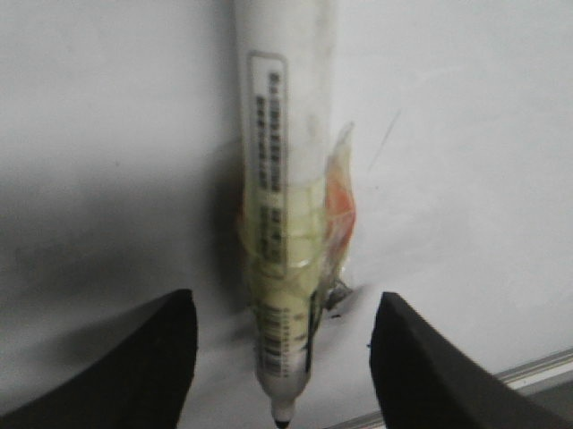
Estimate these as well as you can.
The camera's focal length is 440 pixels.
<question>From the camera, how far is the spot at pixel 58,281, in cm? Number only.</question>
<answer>10.3</answer>
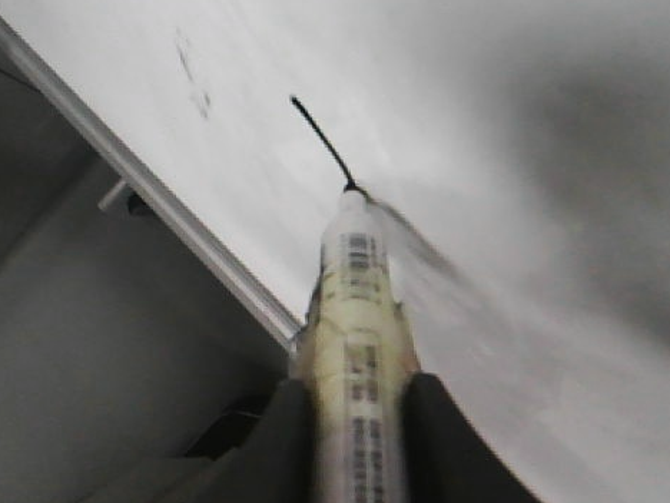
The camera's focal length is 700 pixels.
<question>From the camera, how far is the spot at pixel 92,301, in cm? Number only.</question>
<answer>132.6</answer>
